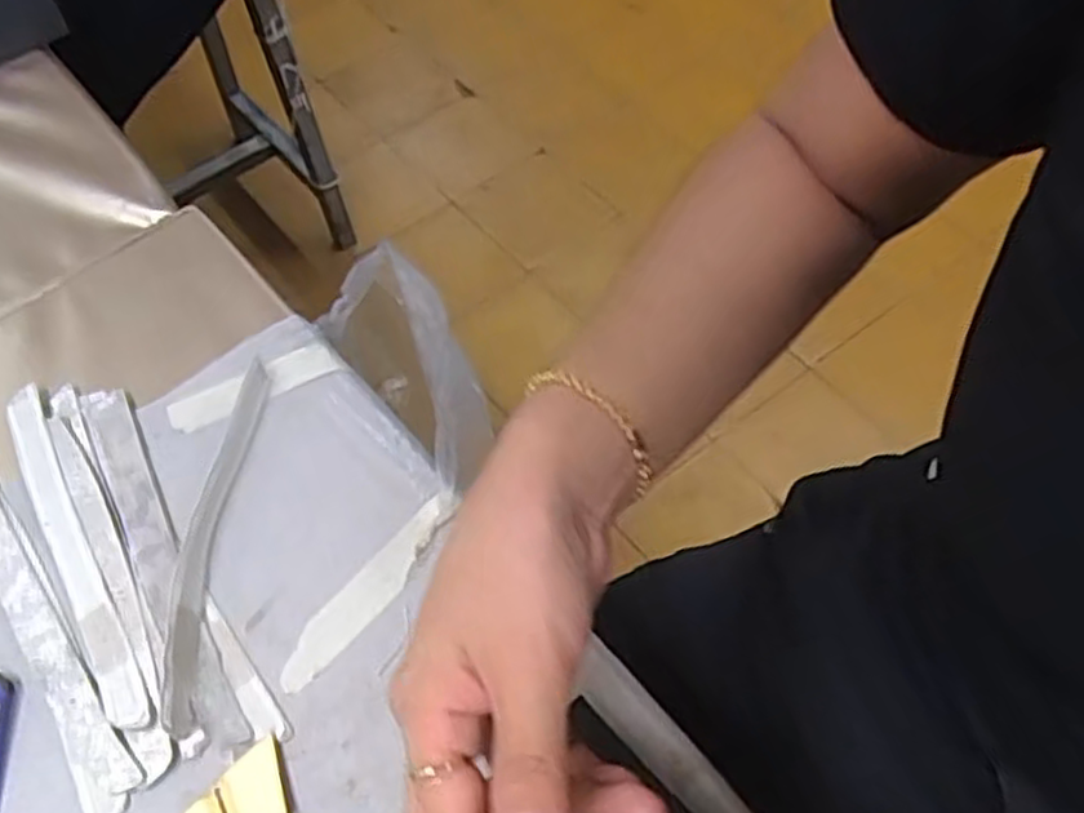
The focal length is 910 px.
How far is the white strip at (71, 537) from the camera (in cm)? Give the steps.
Endpoints: (16, 392), (138, 729)
Real span ≈ 15.9 cm
Span in the image = √((138 - 16)² + (729 - 392)²) = 358 px
Depth = focal length × real span / span in the image = 910 × 15.9 / 358 = 40.4 cm
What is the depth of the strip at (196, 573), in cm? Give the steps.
Endpoints: (256, 360), (170, 736)
Real span ≈ 16.8 cm
Span in the image = √((256 - 170)² + (736 - 360)²) = 386 px
Depth = focal length × real span / span in the image = 910 × 16.8 / 386 = 39.6 cm
